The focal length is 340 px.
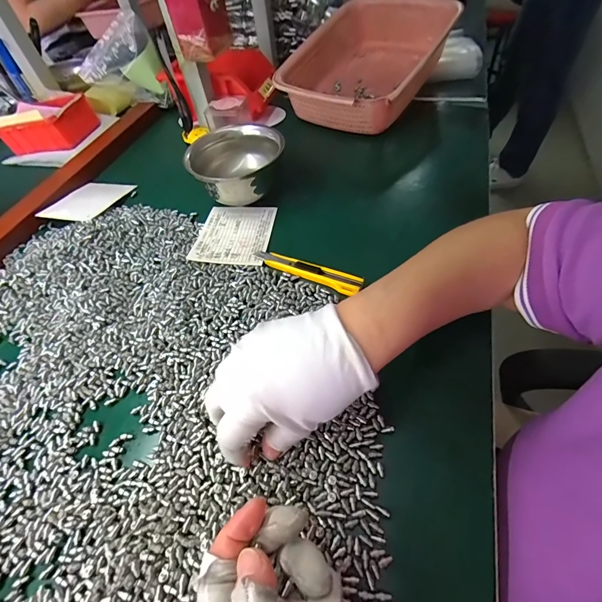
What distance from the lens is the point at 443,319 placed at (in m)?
0.26

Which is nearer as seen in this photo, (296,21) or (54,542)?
(54,542)

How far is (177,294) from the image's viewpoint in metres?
0.36

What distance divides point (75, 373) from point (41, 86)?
576 millimetres

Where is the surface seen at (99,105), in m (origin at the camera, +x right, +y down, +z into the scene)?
(-0.368, -0.356, 0.610)

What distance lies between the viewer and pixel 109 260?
1.309 ft

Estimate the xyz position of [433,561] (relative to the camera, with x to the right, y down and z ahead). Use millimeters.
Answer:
(104, 204, 263)

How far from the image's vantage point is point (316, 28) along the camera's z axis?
0.68m

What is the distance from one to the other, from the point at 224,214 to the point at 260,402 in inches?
12.09

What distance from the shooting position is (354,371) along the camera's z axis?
205 mm

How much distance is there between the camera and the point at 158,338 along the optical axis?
330 mm

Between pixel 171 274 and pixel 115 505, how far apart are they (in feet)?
0.72

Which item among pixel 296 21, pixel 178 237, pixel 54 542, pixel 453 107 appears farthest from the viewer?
pixel 296 21

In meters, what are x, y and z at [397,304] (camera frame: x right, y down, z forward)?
(0.062, 0.003, 0.216)

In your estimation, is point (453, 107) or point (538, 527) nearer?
point (538, 527)

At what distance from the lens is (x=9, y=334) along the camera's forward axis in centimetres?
36.0

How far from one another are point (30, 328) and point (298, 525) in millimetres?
354

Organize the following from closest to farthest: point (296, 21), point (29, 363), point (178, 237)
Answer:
point (29, 363) < point (178, 237) < point (296, 21)

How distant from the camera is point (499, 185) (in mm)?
1700

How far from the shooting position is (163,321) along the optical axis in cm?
33.8

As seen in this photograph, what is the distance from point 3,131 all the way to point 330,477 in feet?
2.37

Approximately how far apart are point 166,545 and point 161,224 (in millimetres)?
349
